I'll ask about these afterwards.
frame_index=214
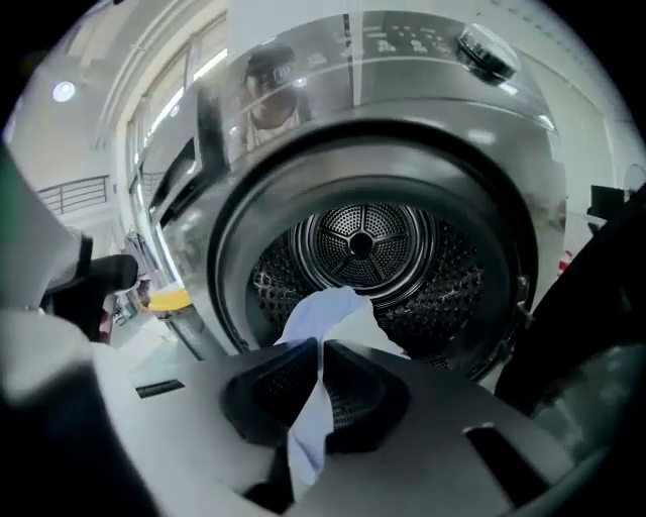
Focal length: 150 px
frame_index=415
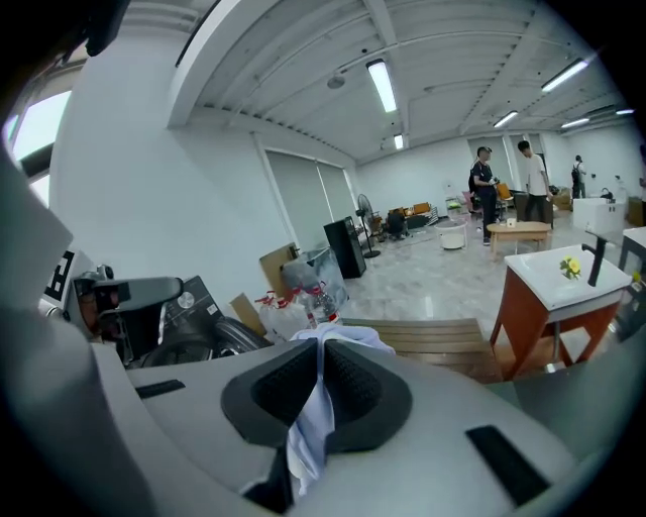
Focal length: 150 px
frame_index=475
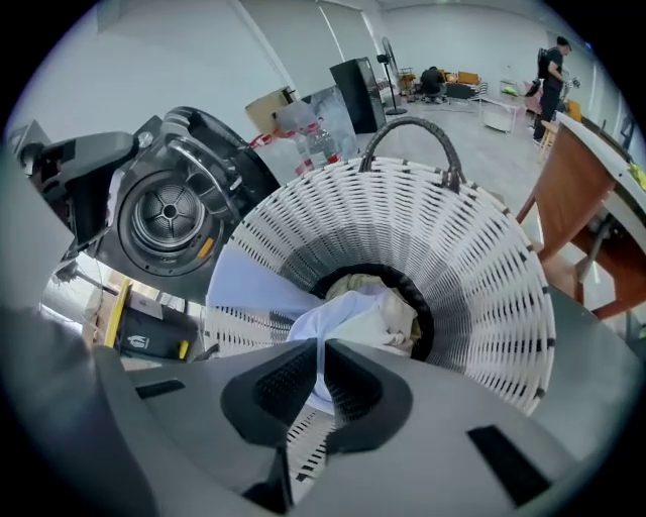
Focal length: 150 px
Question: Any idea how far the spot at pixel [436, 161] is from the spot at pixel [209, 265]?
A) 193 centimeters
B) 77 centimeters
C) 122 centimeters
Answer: A) 193 centimeters

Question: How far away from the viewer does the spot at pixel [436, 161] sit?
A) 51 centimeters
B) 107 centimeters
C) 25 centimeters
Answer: B) 107 centimeters

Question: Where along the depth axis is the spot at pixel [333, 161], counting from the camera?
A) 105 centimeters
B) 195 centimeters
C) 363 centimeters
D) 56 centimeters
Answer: A) 105 centimeters

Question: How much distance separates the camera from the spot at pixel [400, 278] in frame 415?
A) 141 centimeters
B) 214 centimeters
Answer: B) 214 centimeters

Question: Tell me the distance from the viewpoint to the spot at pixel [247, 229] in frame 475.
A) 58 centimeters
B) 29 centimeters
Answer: B) 29 centimeters

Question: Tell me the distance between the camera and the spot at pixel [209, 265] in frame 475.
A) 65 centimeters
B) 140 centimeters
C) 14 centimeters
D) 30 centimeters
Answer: A) 65 centimeters

